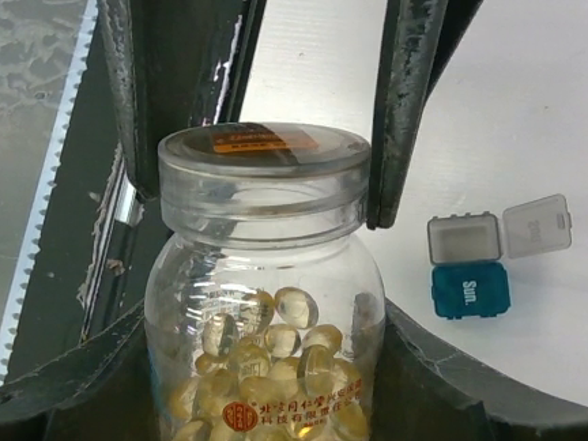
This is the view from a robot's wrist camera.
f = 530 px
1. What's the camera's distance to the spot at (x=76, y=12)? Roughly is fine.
16 inches.
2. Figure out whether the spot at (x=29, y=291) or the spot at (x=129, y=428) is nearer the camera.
The spot at (x=129, y=428).
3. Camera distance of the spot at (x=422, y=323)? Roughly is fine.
12 inches.
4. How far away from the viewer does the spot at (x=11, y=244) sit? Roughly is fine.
15 inches.
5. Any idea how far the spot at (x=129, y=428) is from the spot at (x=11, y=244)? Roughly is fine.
13 inches.
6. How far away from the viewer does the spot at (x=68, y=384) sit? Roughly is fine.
3 inches.
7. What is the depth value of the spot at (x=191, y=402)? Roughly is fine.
4 inches.
